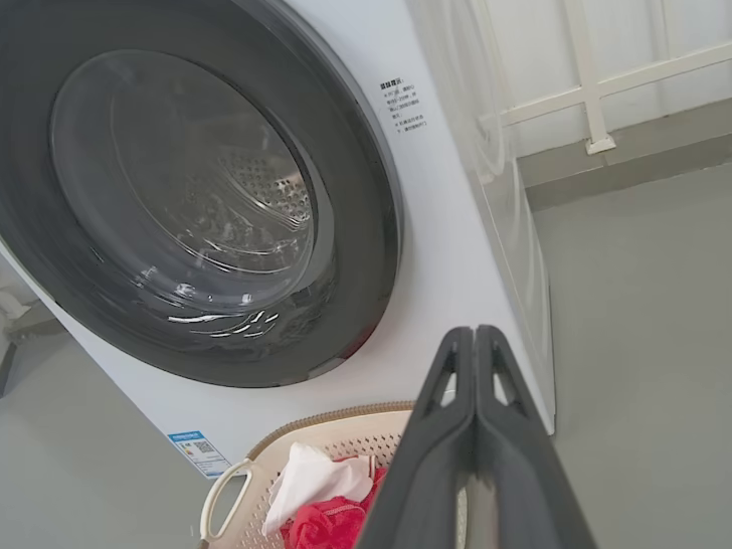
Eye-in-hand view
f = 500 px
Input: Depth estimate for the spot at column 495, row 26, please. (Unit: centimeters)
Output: 129.8 cm
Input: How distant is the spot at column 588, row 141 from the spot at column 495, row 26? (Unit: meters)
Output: 0.392 m
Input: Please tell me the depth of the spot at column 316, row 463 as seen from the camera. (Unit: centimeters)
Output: 62.2 cm
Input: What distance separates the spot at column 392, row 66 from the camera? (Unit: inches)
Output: 17.6 in
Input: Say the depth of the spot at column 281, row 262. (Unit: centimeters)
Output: 61.8 cm
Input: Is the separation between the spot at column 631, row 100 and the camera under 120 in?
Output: yes
